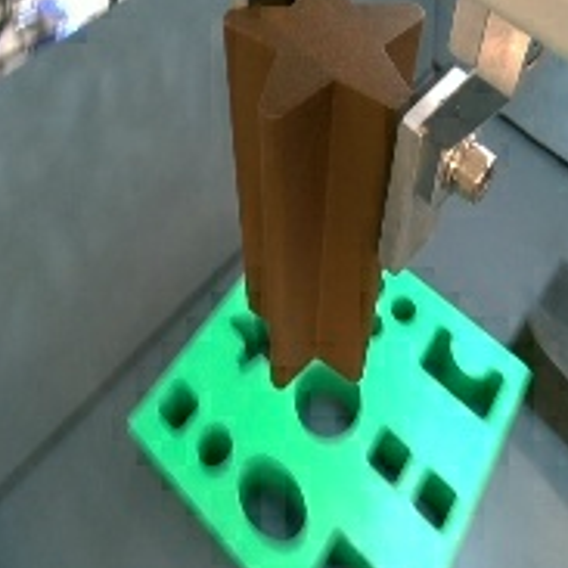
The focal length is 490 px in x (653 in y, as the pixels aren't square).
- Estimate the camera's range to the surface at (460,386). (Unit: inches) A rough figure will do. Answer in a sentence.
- The z-distance from the camera to the surface at (460,386) is 16 in.
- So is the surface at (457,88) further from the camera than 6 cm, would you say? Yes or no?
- yes
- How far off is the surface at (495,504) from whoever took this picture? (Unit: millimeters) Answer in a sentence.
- In this image, the depth of the surface at (495,504) is roughly 397 mm.
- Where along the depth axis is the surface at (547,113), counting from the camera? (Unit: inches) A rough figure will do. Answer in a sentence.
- The distance from the camera to the surface at (547,113) is 23 in.
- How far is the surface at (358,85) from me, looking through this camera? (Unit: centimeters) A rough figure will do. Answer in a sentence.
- Measured from the camera, the surface at (358,85) is 11 cm away.
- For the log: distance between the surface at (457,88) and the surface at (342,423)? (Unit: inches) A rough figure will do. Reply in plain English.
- Straight-line distance, the surface at (457,88) to the surface at (342,423): 13 in.
